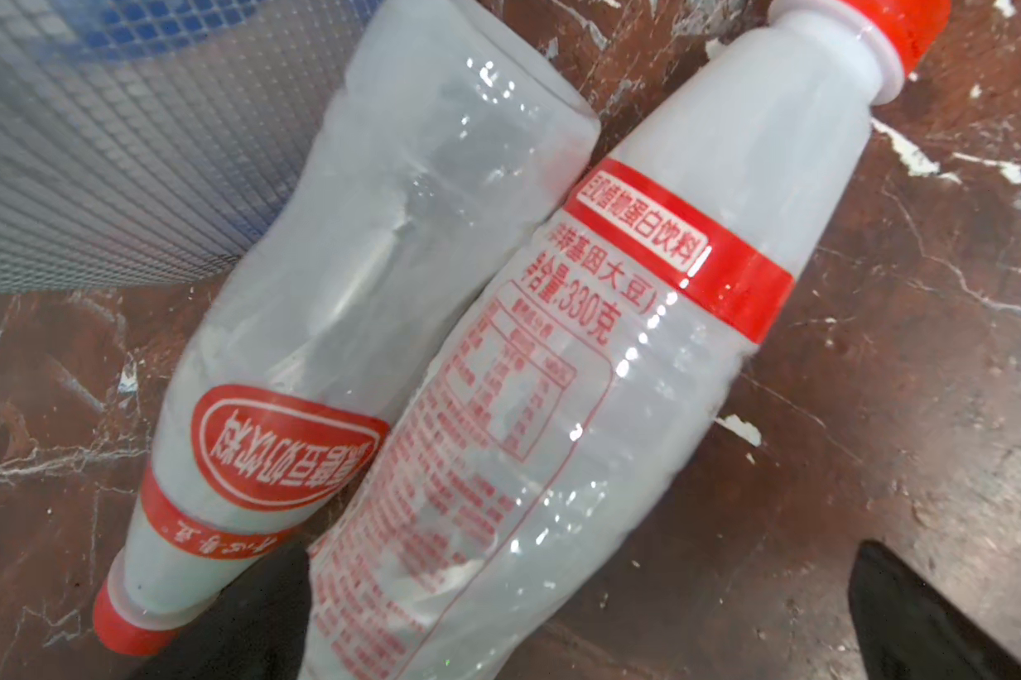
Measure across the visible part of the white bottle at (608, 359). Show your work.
True span ≈ 4.9 cm
Edges: (496, 276), (707, 432)
Span in the image = √((707 − 496)² + (432 − 276)²) = 262 px
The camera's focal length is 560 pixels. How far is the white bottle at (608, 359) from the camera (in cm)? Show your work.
Depth = focal length × true span ÷ span in the image = 560 × 4.9 ÷ 262 = 10.5 cm
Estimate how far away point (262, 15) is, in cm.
10.7
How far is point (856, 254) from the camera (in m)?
0.132
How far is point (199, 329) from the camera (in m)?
0.130
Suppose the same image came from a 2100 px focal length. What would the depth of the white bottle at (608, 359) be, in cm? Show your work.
Depth = focal length × true span ÷ span in the image = 2100 × 4.9 ÷ 262 = 39.3 cm
